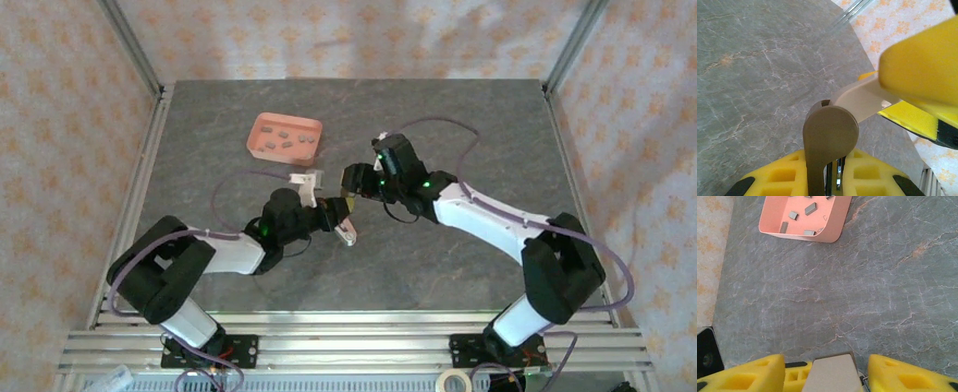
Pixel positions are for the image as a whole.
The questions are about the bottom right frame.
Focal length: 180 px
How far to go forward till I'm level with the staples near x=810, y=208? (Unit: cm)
28.8 centimetres
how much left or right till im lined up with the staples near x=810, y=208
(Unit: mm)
left: 28 millimetres
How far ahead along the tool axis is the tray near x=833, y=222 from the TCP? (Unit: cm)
20.5 centimetres
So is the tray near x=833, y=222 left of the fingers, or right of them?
right
